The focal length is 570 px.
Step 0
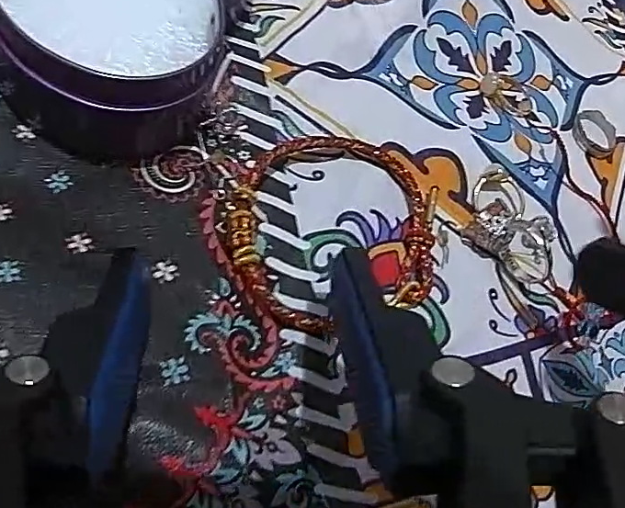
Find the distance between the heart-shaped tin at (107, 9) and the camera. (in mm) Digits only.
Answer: 137
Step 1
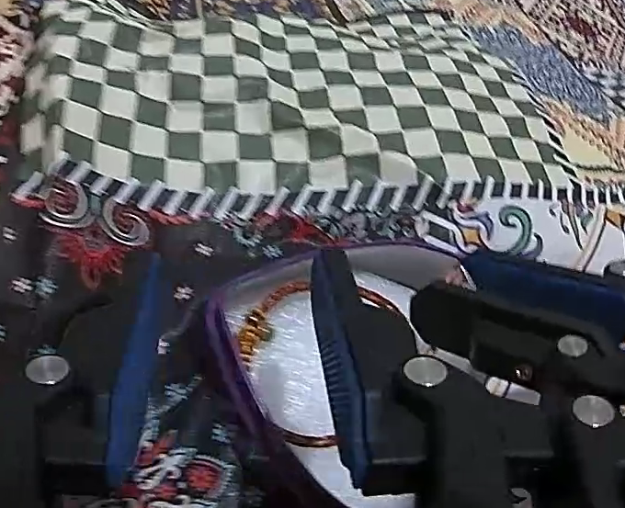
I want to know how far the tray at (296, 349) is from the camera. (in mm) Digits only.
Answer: 173
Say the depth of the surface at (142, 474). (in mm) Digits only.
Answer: 157
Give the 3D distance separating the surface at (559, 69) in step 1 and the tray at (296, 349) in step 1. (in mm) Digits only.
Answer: 291
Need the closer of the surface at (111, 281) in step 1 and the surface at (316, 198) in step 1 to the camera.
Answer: surface at (111, 281) in step 1
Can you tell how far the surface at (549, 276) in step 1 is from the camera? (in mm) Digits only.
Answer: 141
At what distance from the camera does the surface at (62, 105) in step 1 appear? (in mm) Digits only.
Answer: 198
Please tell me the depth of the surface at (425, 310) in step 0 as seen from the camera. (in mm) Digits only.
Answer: 156
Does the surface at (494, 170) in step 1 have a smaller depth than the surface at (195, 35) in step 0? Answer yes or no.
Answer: no
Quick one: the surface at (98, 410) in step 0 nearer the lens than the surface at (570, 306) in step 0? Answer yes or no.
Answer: yes
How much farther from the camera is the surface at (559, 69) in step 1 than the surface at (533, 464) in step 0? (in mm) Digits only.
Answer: 276
